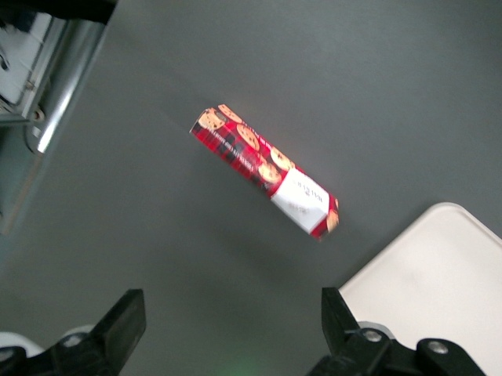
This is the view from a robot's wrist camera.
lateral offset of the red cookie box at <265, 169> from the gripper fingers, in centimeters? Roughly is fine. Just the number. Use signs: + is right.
3

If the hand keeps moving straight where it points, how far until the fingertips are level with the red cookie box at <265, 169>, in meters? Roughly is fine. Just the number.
0.27

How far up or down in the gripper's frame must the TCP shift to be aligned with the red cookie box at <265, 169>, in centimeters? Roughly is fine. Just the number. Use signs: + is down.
-4

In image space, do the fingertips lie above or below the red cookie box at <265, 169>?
below

